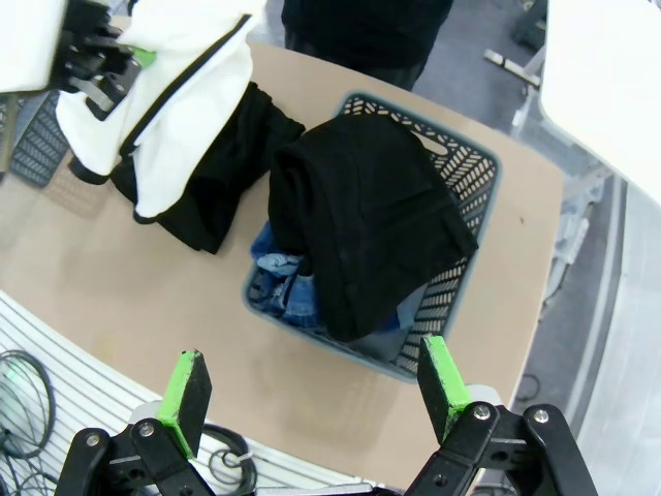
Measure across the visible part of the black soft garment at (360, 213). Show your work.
Actual size ≈ 19.8 cm
Edge pixels: (311, 130), (408, 293)
Size in pixels = √((408 - 311)² + (293 - 130)²) = 190 px
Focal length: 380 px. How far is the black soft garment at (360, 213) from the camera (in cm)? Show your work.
Distance = focal length × actual size / size in pixels = 380 × 19.8 / 190 = 39.6 cm
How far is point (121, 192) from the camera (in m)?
0.51
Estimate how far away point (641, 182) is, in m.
0.62
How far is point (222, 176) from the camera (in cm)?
48.4
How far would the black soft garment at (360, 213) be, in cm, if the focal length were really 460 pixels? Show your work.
Distance = focal length × actual size / size in pixels = 460 × 19.8 / 190 = 47.9 cm
